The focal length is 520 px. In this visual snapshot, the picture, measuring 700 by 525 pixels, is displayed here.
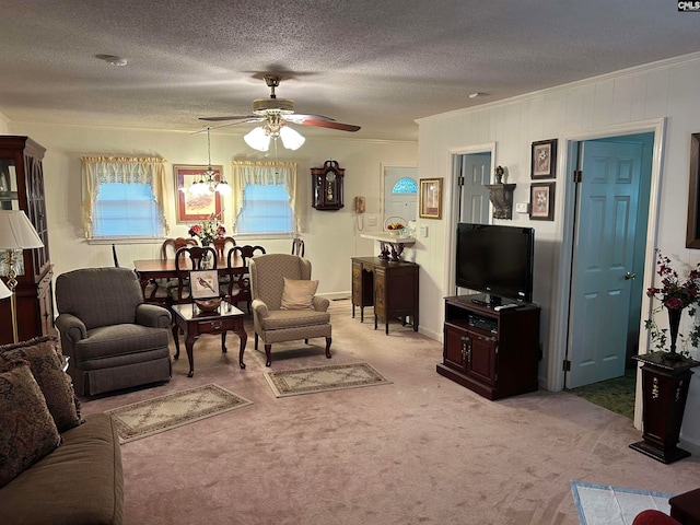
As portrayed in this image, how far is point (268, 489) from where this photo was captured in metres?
2.89

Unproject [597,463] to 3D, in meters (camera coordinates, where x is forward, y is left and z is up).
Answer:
(3.19, -1.52, -1.23)

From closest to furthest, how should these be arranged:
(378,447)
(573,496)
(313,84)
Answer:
(573,496), (378,447), (313,84)

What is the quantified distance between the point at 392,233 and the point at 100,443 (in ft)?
15.0

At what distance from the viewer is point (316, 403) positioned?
407 cm

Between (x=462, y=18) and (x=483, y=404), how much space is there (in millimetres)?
2824

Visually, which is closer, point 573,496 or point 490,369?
point 573,496

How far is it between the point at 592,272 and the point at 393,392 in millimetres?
1913

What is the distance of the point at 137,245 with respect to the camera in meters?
6.82

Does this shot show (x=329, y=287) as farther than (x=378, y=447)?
Yes

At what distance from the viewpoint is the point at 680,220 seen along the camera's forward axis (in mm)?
3307

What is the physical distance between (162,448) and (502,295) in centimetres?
279

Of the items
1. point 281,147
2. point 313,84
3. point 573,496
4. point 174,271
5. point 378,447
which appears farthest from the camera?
point 281,147

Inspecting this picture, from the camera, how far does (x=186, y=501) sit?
2777 mm

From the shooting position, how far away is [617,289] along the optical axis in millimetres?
4480

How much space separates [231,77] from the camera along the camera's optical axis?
12.4 ft

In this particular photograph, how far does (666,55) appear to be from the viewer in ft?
10.3

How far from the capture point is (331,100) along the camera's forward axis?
183 inches

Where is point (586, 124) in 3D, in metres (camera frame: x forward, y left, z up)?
(3.91, -1.78, 1.04)

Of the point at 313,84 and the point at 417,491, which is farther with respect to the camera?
the point at 313,84

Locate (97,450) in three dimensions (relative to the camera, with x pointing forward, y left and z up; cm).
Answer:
(237, 115, -86)

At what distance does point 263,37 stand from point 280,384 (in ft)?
9.15

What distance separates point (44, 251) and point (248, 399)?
2.58m
